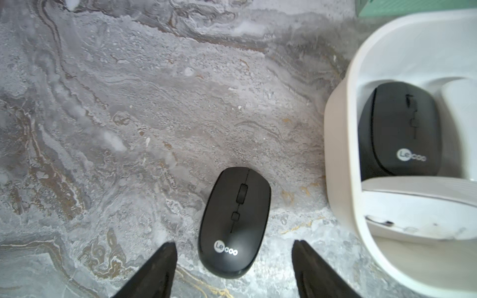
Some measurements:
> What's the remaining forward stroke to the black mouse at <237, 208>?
Only counting the approach direction, the black mouse at <237, 208> is forward of the fingertip plane by 0.047 m.
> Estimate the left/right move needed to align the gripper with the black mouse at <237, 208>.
The sideways correction needed to align the end effector with the black mouse at <237, 208> is 0.003 m to the right.
